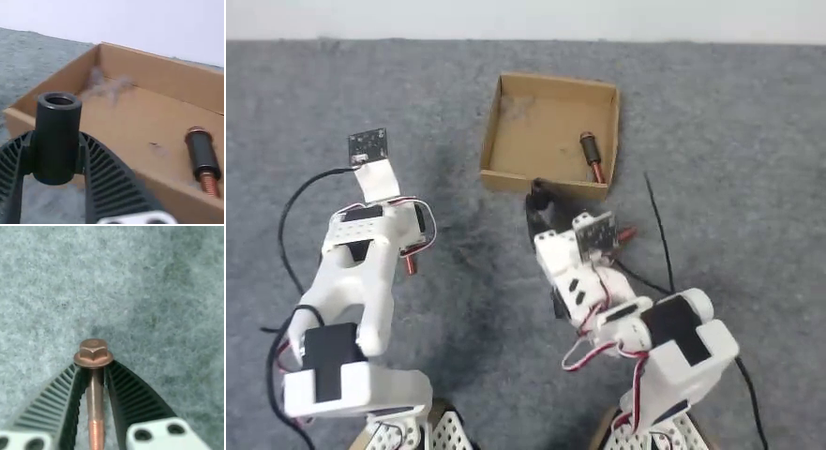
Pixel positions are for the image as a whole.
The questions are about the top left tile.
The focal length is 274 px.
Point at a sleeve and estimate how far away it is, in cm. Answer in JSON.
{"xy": [58, 118], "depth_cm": 10.8}
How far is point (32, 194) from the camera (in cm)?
18.8
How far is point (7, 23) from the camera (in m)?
0.491
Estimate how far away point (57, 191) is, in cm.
19.0
